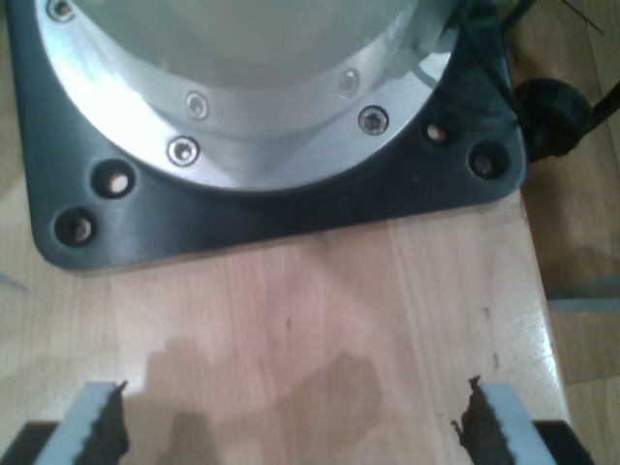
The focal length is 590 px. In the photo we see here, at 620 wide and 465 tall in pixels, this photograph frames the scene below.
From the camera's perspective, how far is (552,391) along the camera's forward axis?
178 mm

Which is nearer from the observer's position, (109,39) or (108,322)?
(109,39)

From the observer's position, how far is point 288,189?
16.7cm

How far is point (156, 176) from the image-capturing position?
17.5 centimetres

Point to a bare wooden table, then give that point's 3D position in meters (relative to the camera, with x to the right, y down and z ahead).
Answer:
[320, 310], at (0.003, 0.022, 0.178)

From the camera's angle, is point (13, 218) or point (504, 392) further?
point (13, 218)

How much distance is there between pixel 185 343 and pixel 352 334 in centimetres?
5.0

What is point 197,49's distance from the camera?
4.94 inches

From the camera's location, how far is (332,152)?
167 mm

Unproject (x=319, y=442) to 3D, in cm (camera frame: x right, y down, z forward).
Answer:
(0.2, 6.0, 17.4)

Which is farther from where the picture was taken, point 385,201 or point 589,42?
point 589,42

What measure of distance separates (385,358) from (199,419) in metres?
0.057

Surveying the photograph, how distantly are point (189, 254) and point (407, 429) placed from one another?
0.082 m

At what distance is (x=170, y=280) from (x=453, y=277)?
8.5 cm

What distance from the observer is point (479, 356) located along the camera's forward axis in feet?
0.585

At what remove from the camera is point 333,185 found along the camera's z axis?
0.177 m

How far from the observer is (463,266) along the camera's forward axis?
0.181 meters

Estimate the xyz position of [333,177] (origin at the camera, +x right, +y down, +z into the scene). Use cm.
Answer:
(0.7, -1.7, 17.0)
